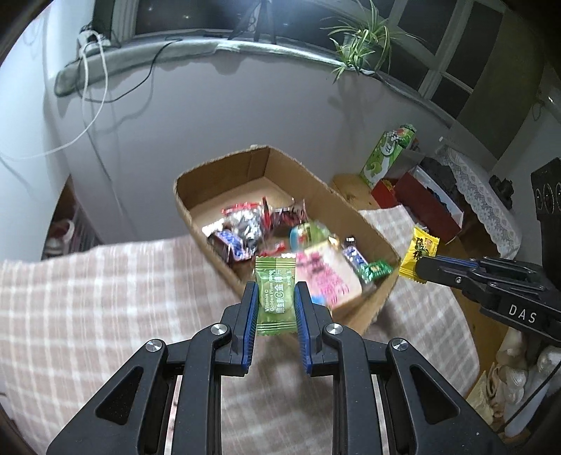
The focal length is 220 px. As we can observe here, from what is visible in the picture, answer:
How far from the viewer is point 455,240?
2.713 feet

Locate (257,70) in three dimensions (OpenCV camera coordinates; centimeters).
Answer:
(-4.7, -40.0, 41.9)

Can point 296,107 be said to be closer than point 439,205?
Yes

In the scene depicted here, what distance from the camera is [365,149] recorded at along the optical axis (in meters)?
0.77

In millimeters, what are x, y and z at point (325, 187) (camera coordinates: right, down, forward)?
(66, -61, 283)

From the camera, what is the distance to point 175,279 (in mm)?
224

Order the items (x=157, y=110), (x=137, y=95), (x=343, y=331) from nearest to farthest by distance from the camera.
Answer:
(x=343, y=331), (x=137, y=95), (x=157, y=110)

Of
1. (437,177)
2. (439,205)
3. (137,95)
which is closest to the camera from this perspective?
(137,95)

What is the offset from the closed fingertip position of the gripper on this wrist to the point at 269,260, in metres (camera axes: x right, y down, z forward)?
(-0.004, -0.018, 0.000)

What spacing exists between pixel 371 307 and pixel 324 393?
109 millimetres

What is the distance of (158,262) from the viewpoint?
0.752 feet

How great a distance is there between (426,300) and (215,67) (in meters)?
0.65

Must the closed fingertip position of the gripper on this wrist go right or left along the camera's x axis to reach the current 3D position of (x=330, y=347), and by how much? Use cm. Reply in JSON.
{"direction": "right", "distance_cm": 2.1}

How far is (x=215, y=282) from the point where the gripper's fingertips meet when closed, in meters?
0.13

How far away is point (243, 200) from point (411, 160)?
768mm

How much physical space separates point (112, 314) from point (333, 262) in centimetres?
26.1

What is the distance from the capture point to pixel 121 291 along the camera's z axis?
19.5 cm

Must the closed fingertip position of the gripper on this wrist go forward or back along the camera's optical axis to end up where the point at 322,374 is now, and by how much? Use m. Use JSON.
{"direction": "back", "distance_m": 0.062}

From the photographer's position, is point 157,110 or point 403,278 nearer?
point 403,278

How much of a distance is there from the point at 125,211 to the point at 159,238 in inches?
8.20

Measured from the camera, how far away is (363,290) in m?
0.23

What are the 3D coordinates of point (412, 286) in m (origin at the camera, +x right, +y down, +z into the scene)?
(0.221, 0.089, 0.294)

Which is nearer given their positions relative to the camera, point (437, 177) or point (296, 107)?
point (296, 107)

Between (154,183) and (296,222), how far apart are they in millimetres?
539

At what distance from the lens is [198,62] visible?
1.167 feet

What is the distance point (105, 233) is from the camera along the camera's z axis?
26.14 inches

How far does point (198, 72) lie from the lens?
0.38 metres
